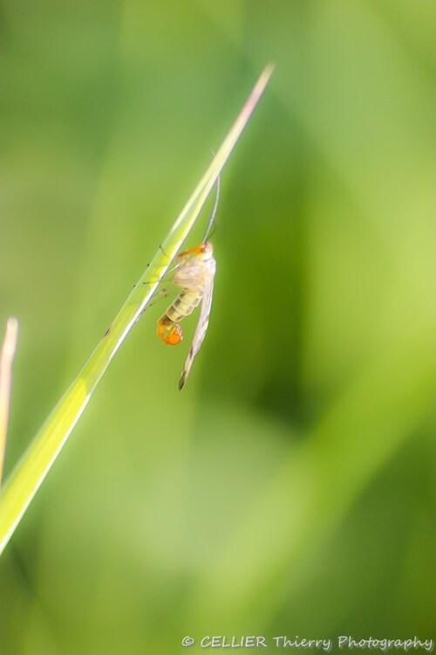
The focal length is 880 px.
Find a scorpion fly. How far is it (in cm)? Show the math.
Pixel: (192, 294)
Opposite edges: (180, 389), (218, 177)
Size in the image = sqrt((218 - 180)**2 + (389 - 177)**2) = 215 px
Actual size ~ 2.3 cm
Distance = focal length * actual size / size in the image = 880 * 2.3 / 215 = 9.4 cm
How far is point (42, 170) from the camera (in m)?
0.101
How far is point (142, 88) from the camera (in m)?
0.102
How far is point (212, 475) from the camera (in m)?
0.102
